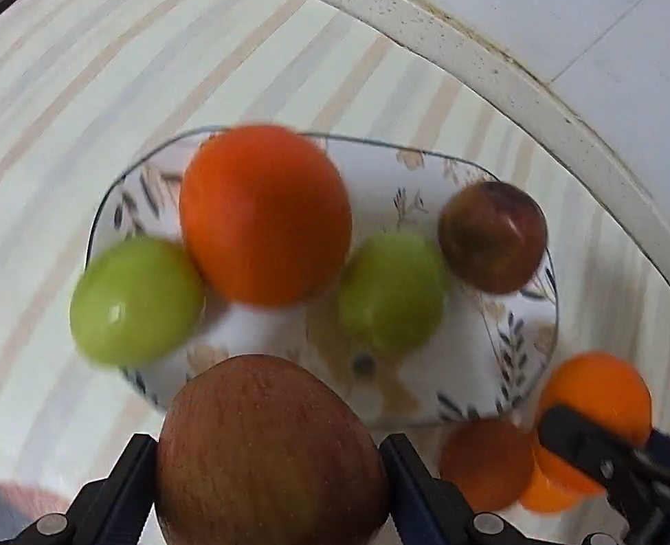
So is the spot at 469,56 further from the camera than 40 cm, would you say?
Nope.
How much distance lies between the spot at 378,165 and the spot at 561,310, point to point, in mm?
179
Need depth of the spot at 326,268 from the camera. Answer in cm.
18.0
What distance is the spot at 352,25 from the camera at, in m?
0.310
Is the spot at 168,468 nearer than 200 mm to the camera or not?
Yep.
